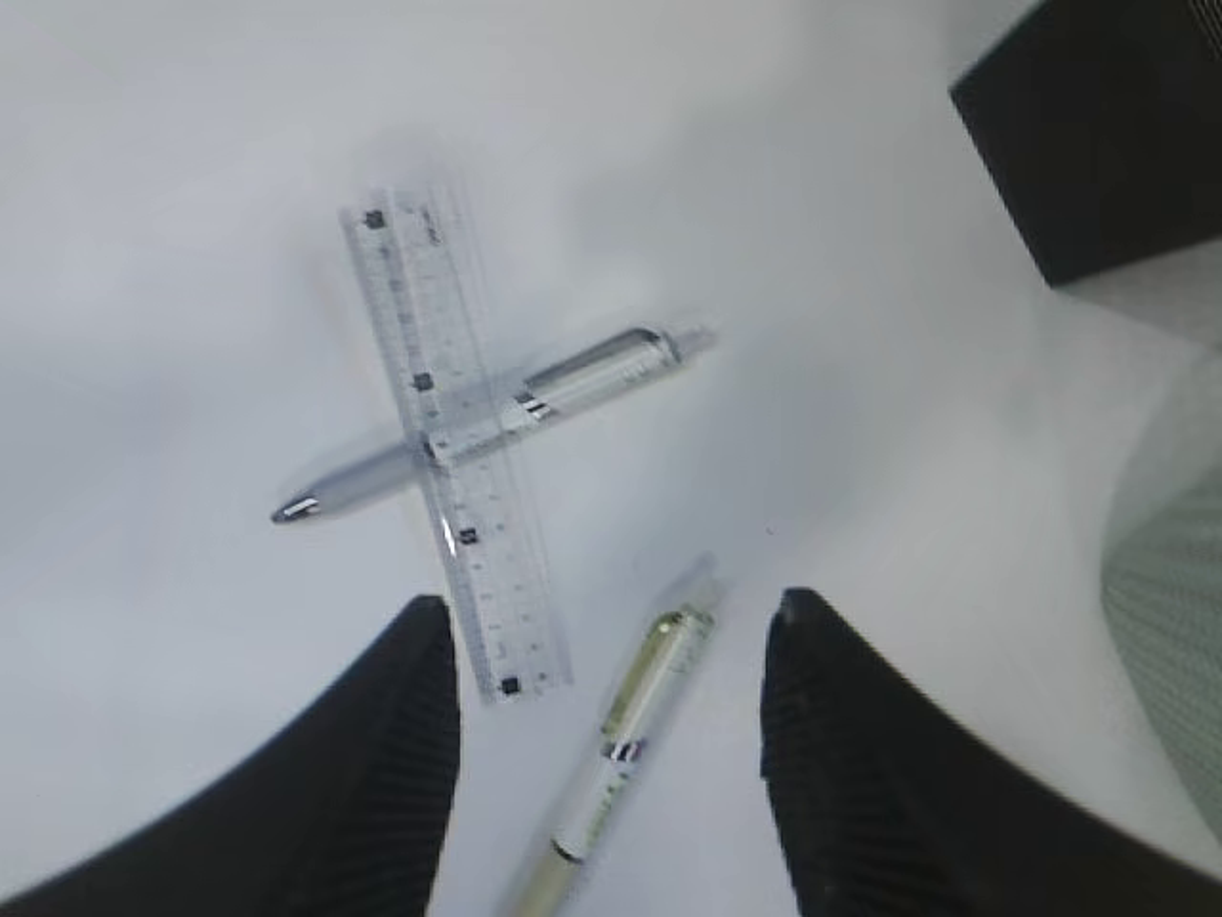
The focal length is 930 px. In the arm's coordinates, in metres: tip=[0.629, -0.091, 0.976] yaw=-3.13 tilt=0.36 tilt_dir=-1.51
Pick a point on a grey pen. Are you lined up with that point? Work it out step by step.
Grey pen: pixel (634, 358)
Spot straight below the gripper: (606, 464)
Error right in the picture: about 0.009 m
Error up in the picture: about 0.034 m
Picture right, in the arm's axes = (cos(yaw), sin(yaw)) = (cos(-3.13), sin(-3.13)) = (-1.000, -0.012)
Picture up, in the arm's axes = (-sin(yaw), cos(yaw)) = (0.012, -1.000)
Move = error right * picture right + error up * picture up = 0.009 * (-1.000, -0.012) + 0.034 * (0.012, -1.000) = (-0.009, -0.034) m
New position = tip + move = (0.629, -0.091) + (-0.009, -0.034) = (0.620, -0.125) m
Length of the move = sqrt((-0.009)^2 + (-0.034)^2) = 0.035 m
Lined up (within 0.02 m)? 0.035 >= 0.02, so no
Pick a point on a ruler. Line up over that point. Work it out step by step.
Ruler: pixel (413, 262)
Spot straight below the gripper: (606, 464)
Error right in the picture: about -0.060 m
Error up in the picture: about 0.065 m
Picture right, in the arm's axes = (cos(yaw), sin(yaw)) = (cos(-3.13), sin(-3.13)) = (-1.000, -0.012)
Picture up, in the arm's axes = (-sin(yaw), cos(yaw)) = (0.012, -1.000)
Move = error right * picture right + error up * picture up = -0.060 * (-1.000, -0.012) + 0.065 * (0.012, -1.000) = (0.061, -0.064) m
New position = tip + move = (0.629, -0.091) + (0.061, -0.064) = (0.690, -0.155) m
Length of the move = sqrt(0.061^2 + (-0.064)^2) = 0.088 m
Lined up before moving (within 0.02 m)? 0.088 >= 0.02, so no
